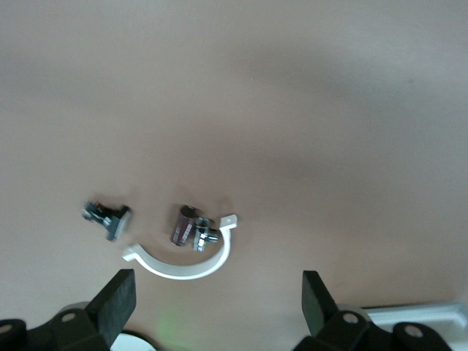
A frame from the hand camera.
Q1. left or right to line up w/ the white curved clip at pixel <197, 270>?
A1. left

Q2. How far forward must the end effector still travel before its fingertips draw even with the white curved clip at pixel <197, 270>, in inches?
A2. about 12.6 inches

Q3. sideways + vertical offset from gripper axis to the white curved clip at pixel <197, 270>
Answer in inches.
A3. left: 2.3 inches / down: 5.0 inches

